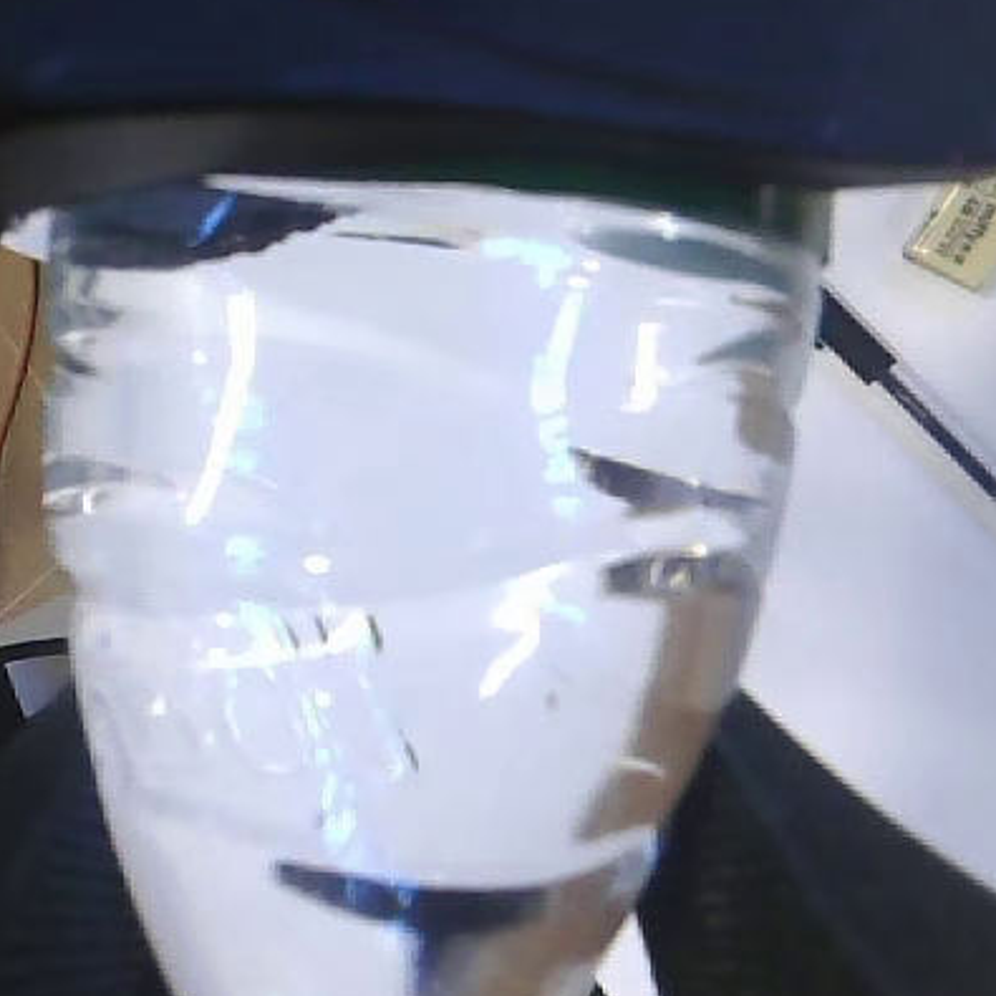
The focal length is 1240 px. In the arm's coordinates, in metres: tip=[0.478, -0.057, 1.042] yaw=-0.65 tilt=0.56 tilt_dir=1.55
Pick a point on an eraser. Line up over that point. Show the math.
Eraser: at (967, 238)
Where the gripper would land: (390, 680)
Offset right in the picture ~ 0.078 m
Offset up in the picture ~ 0.077 m
Picture right, in the arm's axes = (cos(yaw), sin(yaw)) = (cos(-0.65), sin(-0.65)) = (0.796, -0.605)
Picture up, in the arm's axes = (-sin(yaw), cos(yaw)) = (0.605, 0.796)
Move = offset right * picture right + offset up * picture up = 0.078 * (0.796, -0.605) + 0.077 * (0.605, 0.796) = (0.109, 0.014) m
New position = tip + move = (0.478, -0.057) + (0.109, 0.014) = (0.587, -0.043) m
Length of the move = sqrt(0.109**2 + 0.014**2) = 0.110 m
Lined up before moving (within 0.02 m)? 0.110 >= 0.02, so no
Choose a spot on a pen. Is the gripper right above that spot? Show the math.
Pen: at (848, 339)
Where the gripper would land: (390, 680)
Offset right in the picture ~ 0.049 m
Offset up in the picture ~ 0.051 m
Picture right, in the arm's axes = (cos(yaw), sin(yaw)) = (cos(-0.65), sin(-0.65)) = (0.796, -0.605)
Picture up, in the arm's axes = (-sin(yaw), cos(yaw)) = (0.605, 0.796)
Move = offset right * picture right + offset up * picture up = 0.049 * (0.796, -0.605) + 0.051 * (0.605, 0.796) = (0.070, 0.011) m
New position = tip + move = (0.478, -0.057) + (0.070, 0.011) = (0.548, -0.046) m
Length of the move = sqrt(0.070**2 + 0.011**2) = 0.071 m
Lined up (within 0.02 m)? 0.071 >= 0.02, so no
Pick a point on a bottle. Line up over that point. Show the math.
Bottle: at (417, 465)
Where the gripper would land: (390, 680)
Offset right in the picture ~ 0.017 m
Offset up in the picture ~ 0.023 m
Picture right, in the arm's axes = (cos(yaw), sin(yaw)) = (cos(-0.65), sin(-0.65)) = (0.796, -0.605)
Picture up, in the arm's axes = (-sin(yaw), cos(yaw)) = (0.605, 0.796)
Move = offset right * picture right + offset up * picture up = 0.017 * (0.796, -0.605) + 0.023 * (0.605, 0.796) = (0.027, 0.008) m
New position = tip + move = (0.478, -0.057) + (0.027, 0.008) = (0.505, -0.049) m
Length of the move = sqrt(0.027**2 + 0.008**2) = 0.028 m
Lined up before moving (within 0.02 m)? 0.028 >= 0.02, so no
